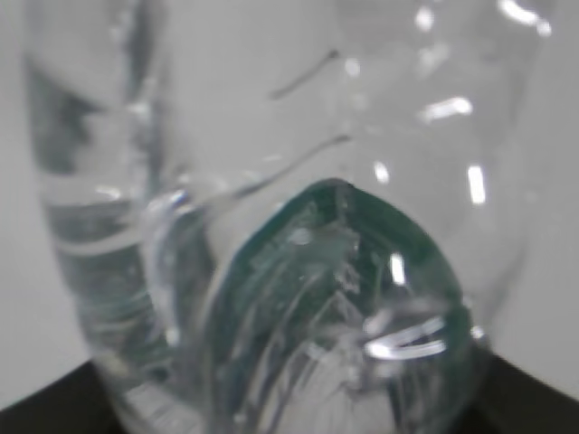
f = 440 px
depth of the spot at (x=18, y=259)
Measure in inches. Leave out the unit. 12.4
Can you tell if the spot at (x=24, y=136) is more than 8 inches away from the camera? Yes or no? yes
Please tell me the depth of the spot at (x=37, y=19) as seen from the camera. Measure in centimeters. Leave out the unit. 30.5
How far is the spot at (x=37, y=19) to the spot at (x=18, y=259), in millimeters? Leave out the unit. 166
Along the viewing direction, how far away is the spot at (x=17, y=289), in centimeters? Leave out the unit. 31.7
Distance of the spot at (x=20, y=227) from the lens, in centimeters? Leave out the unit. 31.5
